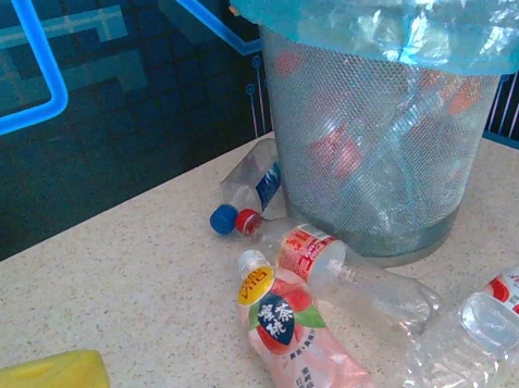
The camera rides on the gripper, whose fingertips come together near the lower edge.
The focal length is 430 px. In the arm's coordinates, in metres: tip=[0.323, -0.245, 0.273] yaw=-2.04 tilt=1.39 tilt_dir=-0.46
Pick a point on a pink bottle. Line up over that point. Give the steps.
Pink bottle: at (308, 363)
Spot straight below the gripper: below the image
Error right in the image ≈ -0.007 m
Error up in the image ≈ 0.135 m
Image right, in the arm's axes = (cos(yaw), sin(yaw)) = (cos(-2.04), sin(-2.04)) = (-0.452, -0.892)
Image up, in the arm's axes = (-sin(yaw), cos(yaw)) = (0.892, -0.452)
Move = error right · image right + error up · image up = -0.007 · (-0.452, -0.892) + 0.135 · (0.892, -0.452) = (0.124, -0.055) m
New position = tip + move = (0.323, -0.245) + (0.124, -0.055) = (0.447, -0.300) m
Distance to move = √(0.124² + (-0.055)²) = 0.136 m
Lined up to begin with (within 0.02 m)? 0.136 ≥ 0.02, so no
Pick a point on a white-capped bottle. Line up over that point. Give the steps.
White-capped bottle: at (493, 330)
Spot straight below the gripper: below the image
Error right in the image ≈ 0.144 m
Error up in the image ≈ 0.170 m
Image right, in the arm's axes = (cos(yaw), sin(yaw)) = (cos(-2.04), sin(-2.04)) = (-0.452, -0.892)
Image up, in the arm's axes = (-sin(yaw), cos(yaw)) = (0.892, -0.452)
Move = error right · image right + error up · image up = 0.144 · (-0.452, -0.892) + 0.170 · (0.892, -0.452) = (0.087, -0.205) m
New position = tip + move = (0.323, -0.245) + (0.087, -0.205) = (0.410, -0.450) m
Distance to move = √(0.087² + (-0.205)²) = 0.223 m
Lined up to begin with (within 0.02 m)? 0.223 ≥ 0.02, so no
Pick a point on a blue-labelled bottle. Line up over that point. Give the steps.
Blue-labelled bottle: at (256, 184)
Spot straight below the gripper: below the image
Error right in the image ≈ -0.077 m
Error up in the image ≈ 0.391 m
Image right, in the arm's axes = (cos(yaw), sin(yaw)) = (cos(-2.04), sin(-2.04)) = (-0.452, -0.892)
Image up, in the arm's axes = (-sin(yaw), cos(yaw)) = (0.892, -0.452)
Move = error right · image right + error up · image up = -0.077 · (-0.452, -0.892) + 0.391 · (0.892, -0.452) = (0.384, -0.108) m
New position = tip + move = (0.323, -0.245) + (0.384, -0.108) = (0.707, -0.353) m
Distance to move = √(0.384² + (-0.108)²) = 0.399 m
Lined up to begin with (within 0.02 m)? 0.399 ≥ 0.02, so no
